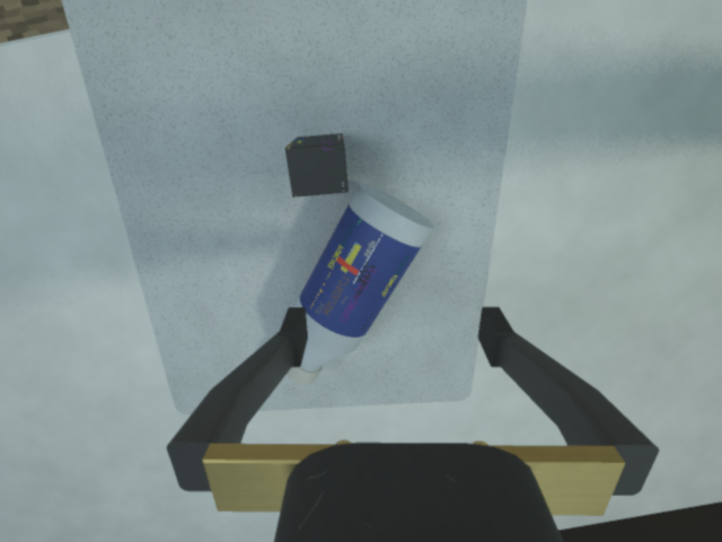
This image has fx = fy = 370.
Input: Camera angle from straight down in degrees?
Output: 24
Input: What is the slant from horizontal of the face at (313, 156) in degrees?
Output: 0
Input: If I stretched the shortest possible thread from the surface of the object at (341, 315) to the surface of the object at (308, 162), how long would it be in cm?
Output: 0.9
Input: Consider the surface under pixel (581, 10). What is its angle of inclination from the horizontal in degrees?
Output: 0
